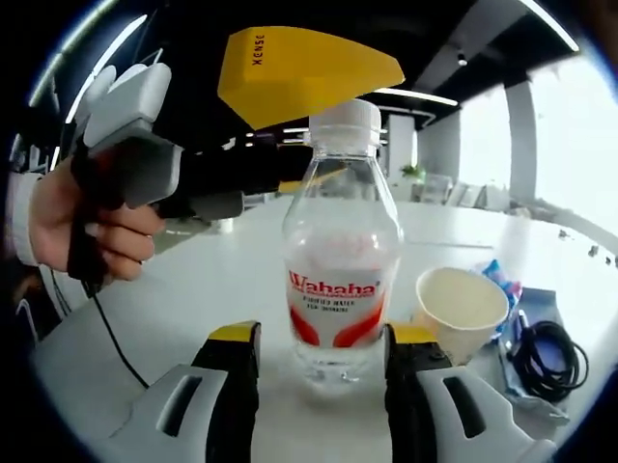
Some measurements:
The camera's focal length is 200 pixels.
<question>Range to pixel x=342, y=240?
[1] 7.1 centimeters
[2] 13.4 centimeters
[3] 25.2 centimeters
[4] 3.8 centimeters</question>
<answer>1</answer>
<question>Now determine: pixel x=182, y=265 or pixel x=366, y=260, which is farther from the camera?
[1] pixel x=182, y=265
[2] pixel x=366, y=260</question>
<answer>1</answer>
<question>Find which of pixel x=418, y=118 and pixel x=314, y=180 lies farther from the camera.
[1] pixel x=314, y=180
[2] pixel x=418, y=118</question>
<answer>2</answer>
<question>What is the distance between the camera and pixel x=479, y=207?
[1] 113.5 centimeters
[2] 180.3 centimeters</question>
<answer>2</answer>
<question>Give me the depth of pixel x=359, y=263.
[1] 4.9 centimeters
[2] 10.6 centimeters
[3] 15.5 centimeters
[4] 7.2 centimeters</question>
<answer>4</answer>
<question>What distance separates pixel x=366, y=260 from pixel x=359, y=263 in centimetres?</question>
<answer>0.3 centimeters</answer>
